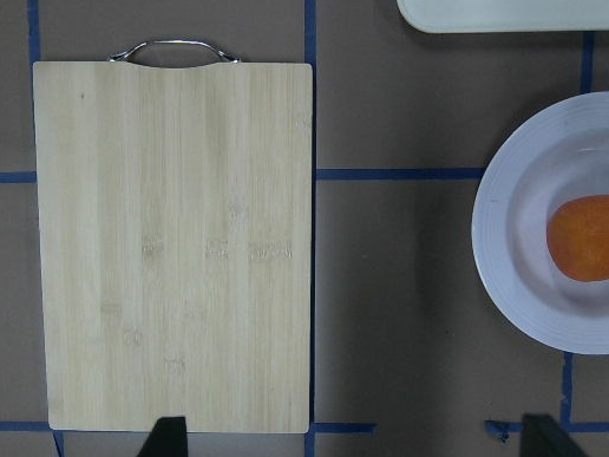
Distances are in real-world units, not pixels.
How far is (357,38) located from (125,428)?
415 mm

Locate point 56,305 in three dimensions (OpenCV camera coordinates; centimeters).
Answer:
(-22.8, 7.1, 50.3)

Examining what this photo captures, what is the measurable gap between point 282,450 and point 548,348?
0.268 meters

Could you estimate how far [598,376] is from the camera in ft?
1.671

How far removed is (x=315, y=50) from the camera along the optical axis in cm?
47.5

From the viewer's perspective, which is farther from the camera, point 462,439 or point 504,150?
point 462,439

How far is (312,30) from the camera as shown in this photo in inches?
18.61

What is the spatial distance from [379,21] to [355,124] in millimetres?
89

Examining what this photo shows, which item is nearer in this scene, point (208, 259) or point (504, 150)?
point (504, 150)

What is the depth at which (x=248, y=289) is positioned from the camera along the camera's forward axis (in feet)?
1.633

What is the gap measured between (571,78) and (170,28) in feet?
1.155

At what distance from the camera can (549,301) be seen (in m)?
0.482

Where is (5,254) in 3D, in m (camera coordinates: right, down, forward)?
(-0.275, 0.024, 0.503)

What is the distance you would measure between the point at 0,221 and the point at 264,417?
0.303m

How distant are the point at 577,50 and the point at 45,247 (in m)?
0.503

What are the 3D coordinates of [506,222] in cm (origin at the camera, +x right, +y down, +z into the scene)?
(17.5, -0.5, 47.0)

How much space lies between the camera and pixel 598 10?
46.5 centimetres

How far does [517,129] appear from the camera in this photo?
0.450 m

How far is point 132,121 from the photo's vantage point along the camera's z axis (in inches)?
18.95

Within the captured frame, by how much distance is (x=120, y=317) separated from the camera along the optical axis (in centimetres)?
50.3
